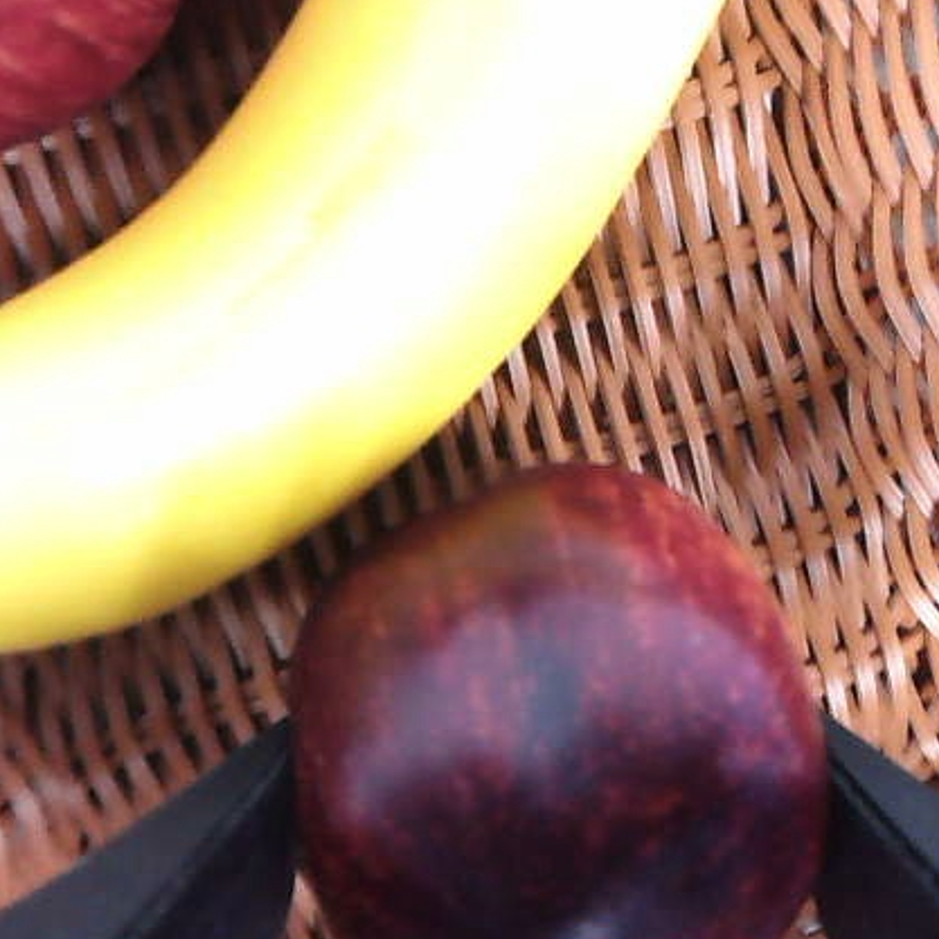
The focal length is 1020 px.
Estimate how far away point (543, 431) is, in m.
0.155
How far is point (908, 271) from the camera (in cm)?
14.1
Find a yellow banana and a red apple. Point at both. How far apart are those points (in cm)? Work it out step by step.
Yellow banana: pixel (136, 428), depth ~ 10.4 cm
Red apple: pixel (561, 737), depth ~ 9.3 cm
Difference across the image ~ 5.2 cm
Depth difference = 10.4 - 9.3 = 1.1 cm
Straight-line distance = sqrt(difference across the image**2 + depth difference**2) = sqrt(5.2**2 + 1.1**2) = 5.3 cm
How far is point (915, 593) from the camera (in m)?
0.159
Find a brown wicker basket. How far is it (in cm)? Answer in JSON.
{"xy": [915, 298], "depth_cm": 14.4}
